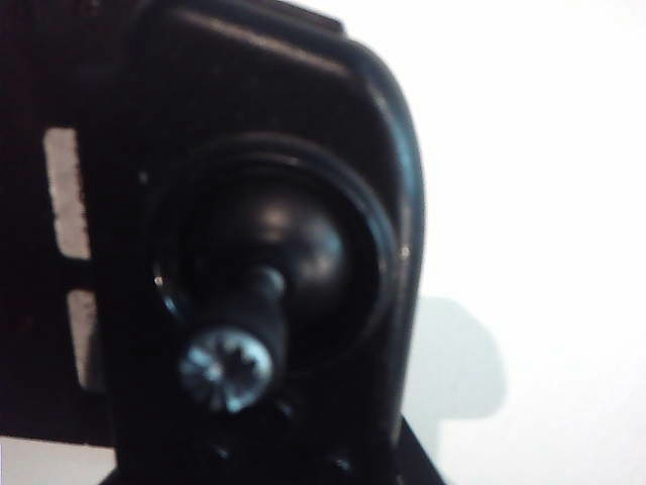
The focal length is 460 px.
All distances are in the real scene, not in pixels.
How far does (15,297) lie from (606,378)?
13.0 centimetres

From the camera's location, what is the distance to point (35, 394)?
0.298 feet

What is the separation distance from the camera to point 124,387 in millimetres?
72

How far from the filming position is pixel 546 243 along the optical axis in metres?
0.10

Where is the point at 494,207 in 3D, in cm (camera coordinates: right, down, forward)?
(3.5, -0.7, 9.7)

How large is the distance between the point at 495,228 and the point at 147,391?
0.243ft

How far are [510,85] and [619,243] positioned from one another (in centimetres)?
4.3

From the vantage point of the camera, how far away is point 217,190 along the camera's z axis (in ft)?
0.20

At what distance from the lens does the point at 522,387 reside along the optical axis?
0.12 meters

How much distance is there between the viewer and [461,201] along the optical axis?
0.10m

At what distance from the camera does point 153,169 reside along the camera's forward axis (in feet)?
0.20

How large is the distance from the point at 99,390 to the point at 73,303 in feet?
0.06

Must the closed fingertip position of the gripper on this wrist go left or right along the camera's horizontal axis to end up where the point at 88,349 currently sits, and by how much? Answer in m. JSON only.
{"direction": "left", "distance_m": 0.035}

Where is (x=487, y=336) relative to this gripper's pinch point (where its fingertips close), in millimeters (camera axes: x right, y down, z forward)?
(47, -14, 15)

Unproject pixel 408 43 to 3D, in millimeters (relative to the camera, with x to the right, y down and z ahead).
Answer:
(15, -37, 85)

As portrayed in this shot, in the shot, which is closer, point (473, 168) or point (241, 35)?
point (241, 35)

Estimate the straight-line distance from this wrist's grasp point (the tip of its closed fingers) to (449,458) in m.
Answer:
0.06

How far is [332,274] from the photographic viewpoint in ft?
0.20

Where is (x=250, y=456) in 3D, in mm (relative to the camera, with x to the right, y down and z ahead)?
(-12, 33, 71)

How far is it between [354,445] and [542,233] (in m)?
0.06

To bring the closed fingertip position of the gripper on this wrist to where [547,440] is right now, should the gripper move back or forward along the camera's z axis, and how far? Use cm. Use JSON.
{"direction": "forward", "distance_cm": 2.6}

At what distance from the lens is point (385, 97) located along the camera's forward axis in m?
0.06

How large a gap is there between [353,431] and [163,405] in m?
0.03

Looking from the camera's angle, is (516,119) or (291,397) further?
(516,119)

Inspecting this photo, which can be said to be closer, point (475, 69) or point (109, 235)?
point (109, 235)
